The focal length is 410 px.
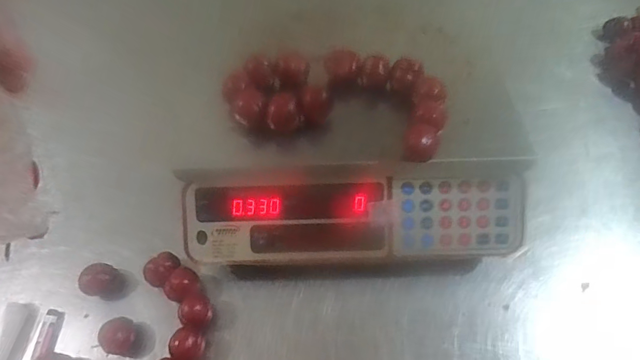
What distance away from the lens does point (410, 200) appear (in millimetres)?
411

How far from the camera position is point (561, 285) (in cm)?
43.7

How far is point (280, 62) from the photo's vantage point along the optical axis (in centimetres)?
44.5

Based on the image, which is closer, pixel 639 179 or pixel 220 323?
pixel 220 323

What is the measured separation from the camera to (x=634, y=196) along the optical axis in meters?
0.494

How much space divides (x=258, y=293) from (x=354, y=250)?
0.119m

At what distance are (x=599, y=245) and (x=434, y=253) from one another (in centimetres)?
20.6

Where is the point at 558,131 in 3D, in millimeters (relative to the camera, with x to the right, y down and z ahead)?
(325, -66, 556)

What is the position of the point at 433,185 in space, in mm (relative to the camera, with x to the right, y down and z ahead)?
(114, 6, 413)

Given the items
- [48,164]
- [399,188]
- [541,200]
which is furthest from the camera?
[48,164]

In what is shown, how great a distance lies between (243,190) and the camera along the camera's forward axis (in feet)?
1.394

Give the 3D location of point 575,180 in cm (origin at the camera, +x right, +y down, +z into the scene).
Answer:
(31.8, 0.1, 50.9)

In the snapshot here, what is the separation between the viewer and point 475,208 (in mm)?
411

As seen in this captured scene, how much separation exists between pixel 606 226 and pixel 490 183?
186 millimetres

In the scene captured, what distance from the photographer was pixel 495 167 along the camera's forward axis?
40.0 cm

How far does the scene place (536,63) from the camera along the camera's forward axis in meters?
0.620

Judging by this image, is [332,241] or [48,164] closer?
[332,241]

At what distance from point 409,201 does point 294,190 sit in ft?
0.383

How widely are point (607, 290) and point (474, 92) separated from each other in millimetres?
252

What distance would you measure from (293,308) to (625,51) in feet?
1.939

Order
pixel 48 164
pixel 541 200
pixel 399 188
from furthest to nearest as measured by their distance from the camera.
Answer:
1. pixel 48 164
2. pixel 541 200
3. pixel 399 188

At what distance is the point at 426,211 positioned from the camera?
0.412m

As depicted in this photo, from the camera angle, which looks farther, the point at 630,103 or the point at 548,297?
the point at 630,103
